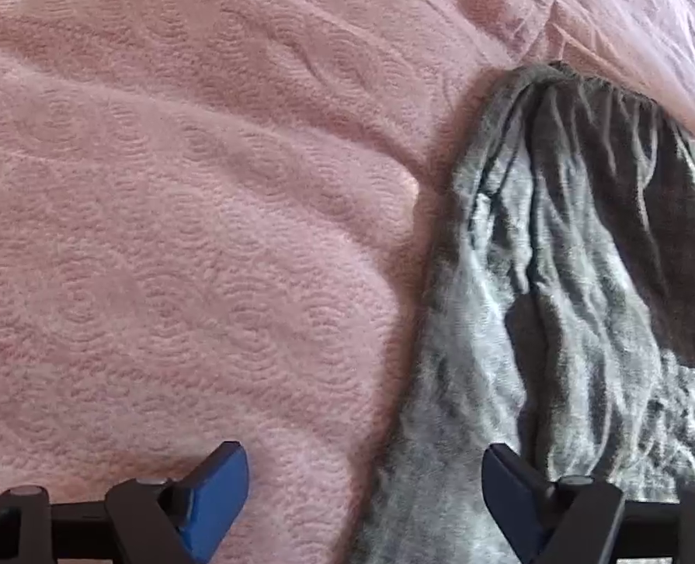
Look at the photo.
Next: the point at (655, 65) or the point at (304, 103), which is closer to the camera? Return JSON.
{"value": "point at (304, 103)"}
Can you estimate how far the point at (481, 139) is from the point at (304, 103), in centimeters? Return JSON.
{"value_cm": 8.6}
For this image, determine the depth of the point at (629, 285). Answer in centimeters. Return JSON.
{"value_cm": 29.2}
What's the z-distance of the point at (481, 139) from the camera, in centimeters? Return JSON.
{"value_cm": 26.1}
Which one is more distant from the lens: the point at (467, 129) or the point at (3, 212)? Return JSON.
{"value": "point at (467, 129)"}
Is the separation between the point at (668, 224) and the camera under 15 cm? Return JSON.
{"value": false}
